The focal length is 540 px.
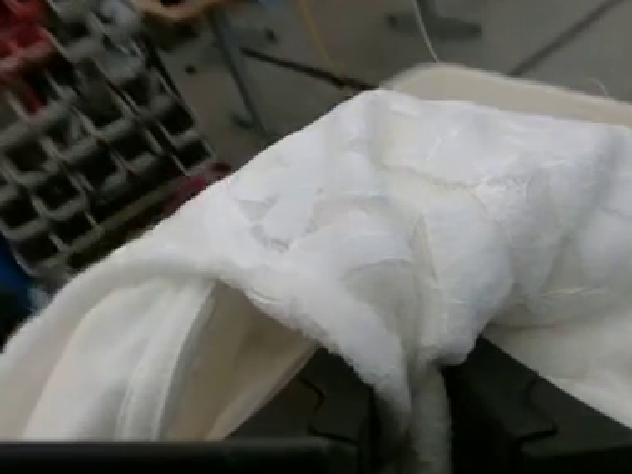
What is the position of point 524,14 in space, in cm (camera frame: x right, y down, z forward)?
(108.4, -115.6, 272.0)

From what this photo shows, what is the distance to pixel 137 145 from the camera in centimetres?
217.7

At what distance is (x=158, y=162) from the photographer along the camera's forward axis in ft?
7.317

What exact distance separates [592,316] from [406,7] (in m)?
3.549

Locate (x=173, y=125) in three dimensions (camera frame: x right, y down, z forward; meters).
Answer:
(-0.579, -0.456, 2.223)

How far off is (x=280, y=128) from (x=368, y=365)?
8.814 feet

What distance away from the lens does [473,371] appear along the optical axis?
0.241 ft

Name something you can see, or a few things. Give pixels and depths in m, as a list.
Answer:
- white cloth [418, 373]: 0.081 m

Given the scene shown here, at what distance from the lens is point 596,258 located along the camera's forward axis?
96mm

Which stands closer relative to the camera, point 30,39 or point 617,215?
point 617,215

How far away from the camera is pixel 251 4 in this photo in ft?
14.306

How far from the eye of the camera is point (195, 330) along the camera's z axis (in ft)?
0.296

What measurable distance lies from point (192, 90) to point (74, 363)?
140.43 inches

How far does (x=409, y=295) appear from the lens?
0.084 m

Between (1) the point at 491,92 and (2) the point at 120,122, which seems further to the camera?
(2) the point at 120,122

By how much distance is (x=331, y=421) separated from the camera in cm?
6.2

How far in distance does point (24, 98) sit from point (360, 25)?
2100 millimetres

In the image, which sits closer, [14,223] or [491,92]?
[491,92]
